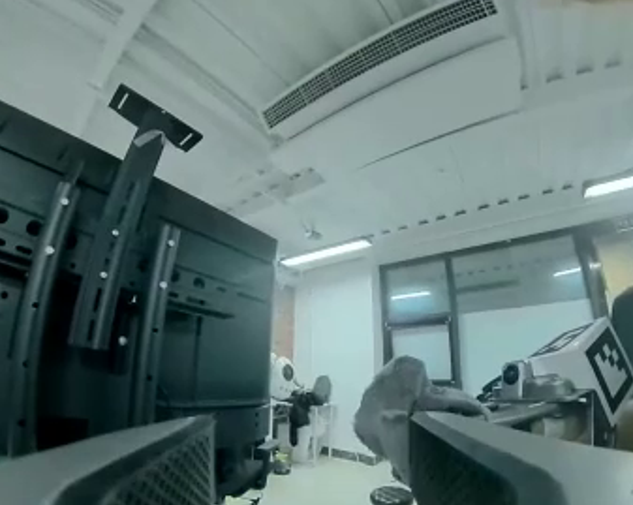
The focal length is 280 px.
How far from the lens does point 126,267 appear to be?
516 mm

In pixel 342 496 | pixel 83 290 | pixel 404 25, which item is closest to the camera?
pixel 83 290

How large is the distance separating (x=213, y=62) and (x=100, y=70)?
703 millimetres

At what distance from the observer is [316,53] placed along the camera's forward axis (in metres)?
1.545

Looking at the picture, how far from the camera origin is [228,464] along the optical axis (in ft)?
4.296

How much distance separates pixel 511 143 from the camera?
2120 mm

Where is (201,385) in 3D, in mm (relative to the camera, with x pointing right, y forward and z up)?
(-299, 658, -343)

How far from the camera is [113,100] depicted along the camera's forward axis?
0.611m

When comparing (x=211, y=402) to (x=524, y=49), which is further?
(x=524, y=49)

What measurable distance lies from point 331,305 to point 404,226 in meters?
1.589

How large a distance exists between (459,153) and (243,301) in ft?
7.575

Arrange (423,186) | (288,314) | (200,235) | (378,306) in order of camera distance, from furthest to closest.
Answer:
(288,314)
(378,306)
(423,186)
(200,235)

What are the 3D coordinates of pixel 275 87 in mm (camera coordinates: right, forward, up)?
(-271, 1771, 1108)

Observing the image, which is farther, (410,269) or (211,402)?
(410,269)

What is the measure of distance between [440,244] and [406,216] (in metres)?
0.712

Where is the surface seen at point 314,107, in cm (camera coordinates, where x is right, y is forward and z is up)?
(-1.0, 159.1, 85.0)

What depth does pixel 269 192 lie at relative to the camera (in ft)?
9.611

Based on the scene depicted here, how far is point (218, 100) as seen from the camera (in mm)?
1835

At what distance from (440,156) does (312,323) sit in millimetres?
2987

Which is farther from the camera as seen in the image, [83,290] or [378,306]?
[378,306]

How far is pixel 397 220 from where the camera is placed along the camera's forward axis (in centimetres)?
356.1

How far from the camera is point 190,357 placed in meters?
0.658

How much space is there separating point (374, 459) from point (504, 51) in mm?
4042
